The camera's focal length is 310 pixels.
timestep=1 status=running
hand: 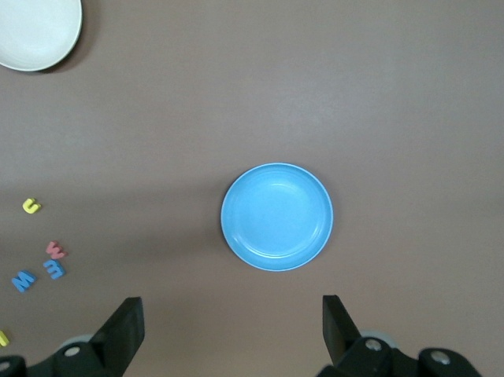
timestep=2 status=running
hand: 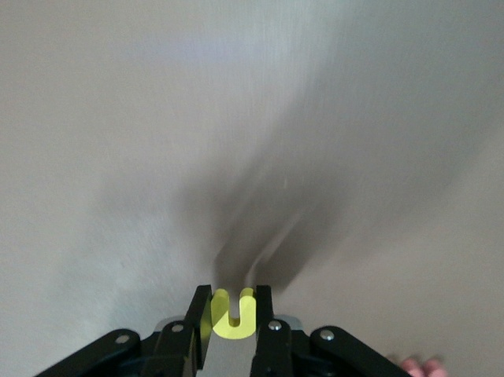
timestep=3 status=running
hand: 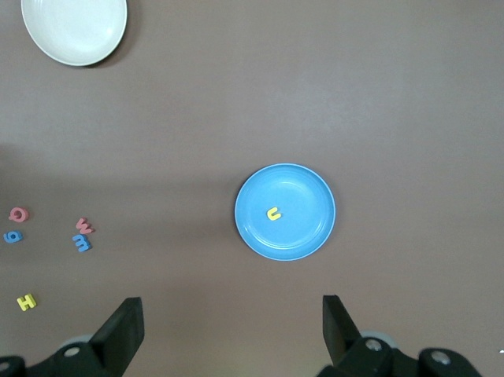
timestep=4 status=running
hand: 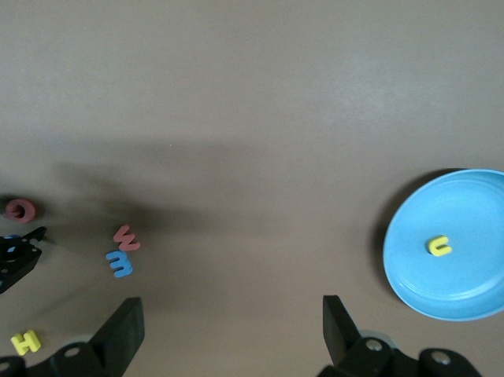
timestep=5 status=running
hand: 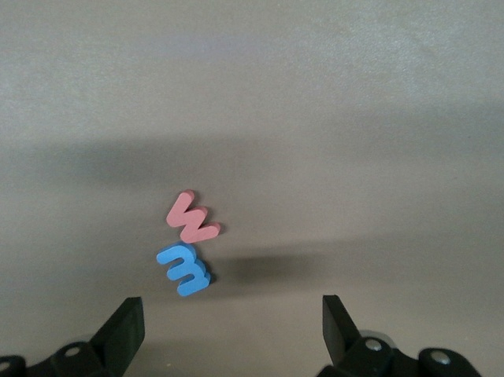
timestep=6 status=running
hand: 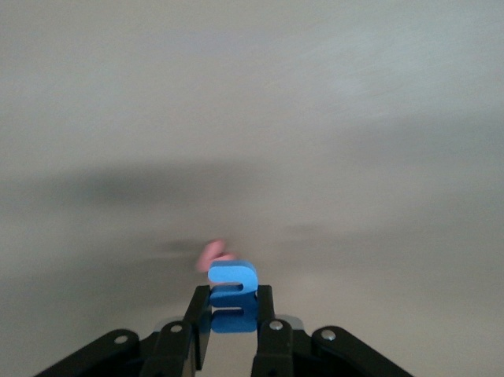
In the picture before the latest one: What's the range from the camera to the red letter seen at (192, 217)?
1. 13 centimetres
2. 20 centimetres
2
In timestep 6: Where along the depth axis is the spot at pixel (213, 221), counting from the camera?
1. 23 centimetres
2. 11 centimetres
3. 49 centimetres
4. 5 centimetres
1
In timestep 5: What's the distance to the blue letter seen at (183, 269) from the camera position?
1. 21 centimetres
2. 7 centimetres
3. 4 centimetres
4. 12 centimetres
1
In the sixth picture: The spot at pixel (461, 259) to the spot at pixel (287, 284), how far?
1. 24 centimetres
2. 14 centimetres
2
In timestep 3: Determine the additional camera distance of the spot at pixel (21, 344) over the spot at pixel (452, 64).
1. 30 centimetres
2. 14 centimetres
2
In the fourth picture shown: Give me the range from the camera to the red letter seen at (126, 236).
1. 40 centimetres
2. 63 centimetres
1
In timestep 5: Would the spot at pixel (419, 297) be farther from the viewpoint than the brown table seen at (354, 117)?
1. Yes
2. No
1
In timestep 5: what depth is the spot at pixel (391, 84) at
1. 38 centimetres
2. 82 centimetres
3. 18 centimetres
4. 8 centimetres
3
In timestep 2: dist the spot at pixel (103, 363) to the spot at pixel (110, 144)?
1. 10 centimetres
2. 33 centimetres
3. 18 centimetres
1
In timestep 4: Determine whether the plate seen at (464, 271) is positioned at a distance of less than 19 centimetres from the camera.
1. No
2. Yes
1
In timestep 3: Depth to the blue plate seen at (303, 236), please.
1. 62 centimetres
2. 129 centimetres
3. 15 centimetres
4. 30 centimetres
1
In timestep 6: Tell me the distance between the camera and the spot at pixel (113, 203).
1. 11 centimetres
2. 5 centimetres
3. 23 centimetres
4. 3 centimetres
3
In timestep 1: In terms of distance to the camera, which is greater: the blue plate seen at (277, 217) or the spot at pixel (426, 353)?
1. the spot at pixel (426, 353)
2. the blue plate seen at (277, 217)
2
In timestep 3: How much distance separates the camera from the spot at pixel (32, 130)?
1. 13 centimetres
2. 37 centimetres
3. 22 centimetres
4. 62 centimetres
4
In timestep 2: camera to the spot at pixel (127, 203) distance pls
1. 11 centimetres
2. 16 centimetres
2
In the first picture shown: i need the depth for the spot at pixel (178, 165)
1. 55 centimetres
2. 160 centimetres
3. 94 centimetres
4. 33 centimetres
1
